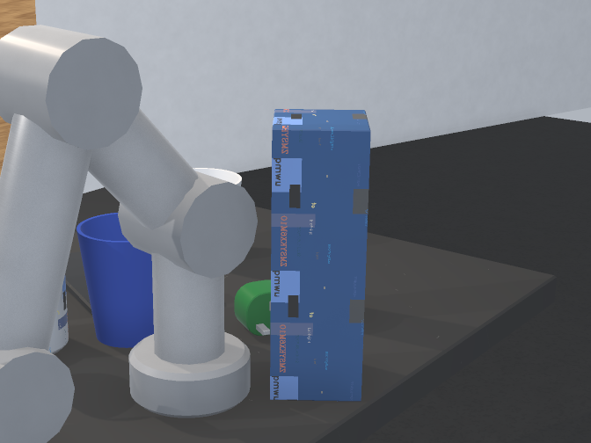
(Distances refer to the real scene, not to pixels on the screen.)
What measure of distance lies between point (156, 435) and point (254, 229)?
0.158 m

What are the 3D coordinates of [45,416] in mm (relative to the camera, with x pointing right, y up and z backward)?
(-159, -124, -686)

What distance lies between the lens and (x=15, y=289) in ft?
2.185

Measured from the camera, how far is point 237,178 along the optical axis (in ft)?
3.580

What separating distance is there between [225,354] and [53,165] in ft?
0.694

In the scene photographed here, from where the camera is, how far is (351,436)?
30.91 inches

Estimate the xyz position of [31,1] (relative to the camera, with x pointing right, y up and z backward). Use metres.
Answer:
(-0.348, 0.290, -1.422)

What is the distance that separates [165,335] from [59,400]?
106 mm

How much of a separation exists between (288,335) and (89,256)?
0.185 metres

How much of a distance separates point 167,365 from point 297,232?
0.134m

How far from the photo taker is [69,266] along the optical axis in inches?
41.02

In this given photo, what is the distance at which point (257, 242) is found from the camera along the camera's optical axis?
1.146m

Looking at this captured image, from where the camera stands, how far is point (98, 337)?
0.897m

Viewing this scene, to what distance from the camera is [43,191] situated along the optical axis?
65.8 centimetres

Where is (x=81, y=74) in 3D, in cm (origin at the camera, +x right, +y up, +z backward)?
(-12.7, 8.7, -63.9)

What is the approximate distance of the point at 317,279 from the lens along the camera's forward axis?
0.771 m

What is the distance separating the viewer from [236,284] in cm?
102.6
